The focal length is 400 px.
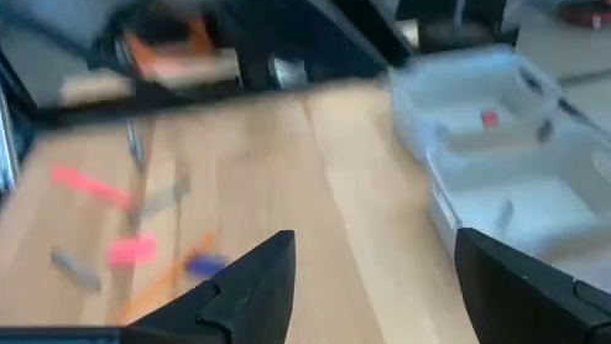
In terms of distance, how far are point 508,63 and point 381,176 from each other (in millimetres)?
260

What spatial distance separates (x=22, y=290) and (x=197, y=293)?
1.570 ft

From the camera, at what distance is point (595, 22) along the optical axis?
100.08 inches

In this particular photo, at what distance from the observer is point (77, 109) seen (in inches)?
27.03

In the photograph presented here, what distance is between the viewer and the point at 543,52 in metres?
2.388

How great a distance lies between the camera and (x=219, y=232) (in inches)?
18.67

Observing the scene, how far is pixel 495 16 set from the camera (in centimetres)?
164.0

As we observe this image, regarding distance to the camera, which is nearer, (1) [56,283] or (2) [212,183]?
(1) [56,283]

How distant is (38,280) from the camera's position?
1.477 feet

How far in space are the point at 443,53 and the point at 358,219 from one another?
0.996ft

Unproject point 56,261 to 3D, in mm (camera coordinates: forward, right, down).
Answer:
(466, -279, 101)

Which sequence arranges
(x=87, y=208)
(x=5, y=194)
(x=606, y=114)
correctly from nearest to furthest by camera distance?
(x=87, y=208)
(x=5, y=194)
(x=606, y=114)

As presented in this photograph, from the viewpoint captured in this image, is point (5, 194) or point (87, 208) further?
point (5, 194)

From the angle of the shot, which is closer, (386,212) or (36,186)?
(386,212)

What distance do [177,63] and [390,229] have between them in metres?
0.543

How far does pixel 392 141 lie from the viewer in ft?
1.852

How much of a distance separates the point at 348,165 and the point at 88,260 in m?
0.327

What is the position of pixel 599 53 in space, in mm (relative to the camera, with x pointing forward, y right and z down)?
(2322, 1809, -729)

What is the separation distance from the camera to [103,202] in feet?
1.746

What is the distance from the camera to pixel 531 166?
18.35 inches

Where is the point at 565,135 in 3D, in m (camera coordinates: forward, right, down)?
(0.443, 0.304, -0.043)

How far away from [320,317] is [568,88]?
7.504 feet

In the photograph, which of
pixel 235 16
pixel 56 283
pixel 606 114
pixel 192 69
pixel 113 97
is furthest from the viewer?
pixel 606 114
